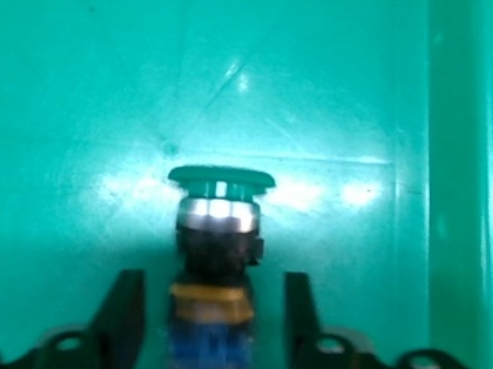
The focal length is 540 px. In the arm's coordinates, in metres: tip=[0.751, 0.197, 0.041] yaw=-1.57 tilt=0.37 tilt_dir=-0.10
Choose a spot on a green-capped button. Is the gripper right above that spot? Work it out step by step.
Green-capped button: pixel (221, 204)
Going straight down, the gripper lands at: (216, 303)
Error right in the picture ≈ 0.002 m
Error up in the picture ≈ 0.031 m
Picture right, in the arm's axes = (cos(yaw), sin(yaw)) = (cos(-1.57), sin(-1.57)) = (0.001, -1.000)
Picture up, in the arm's axes = (-sin(yaw), cos(yaw)) = (1.000, 0.001)
Move = error right * picture right + error up * picture up = 0.002 * (0.001, -1.000) + 0.031 * (1.000, 0.001) = (0.031, -0.002) m
Target = tip + move = (0.751, 0.197) + (0.031, -0.002) = (0.782, 0.195) m
Distance to move = sqrt(0.031^2 + (-0.002)^2) = 0.031 m
Lined up (within 0.02 m)? 0.031 >= 0.02, so no
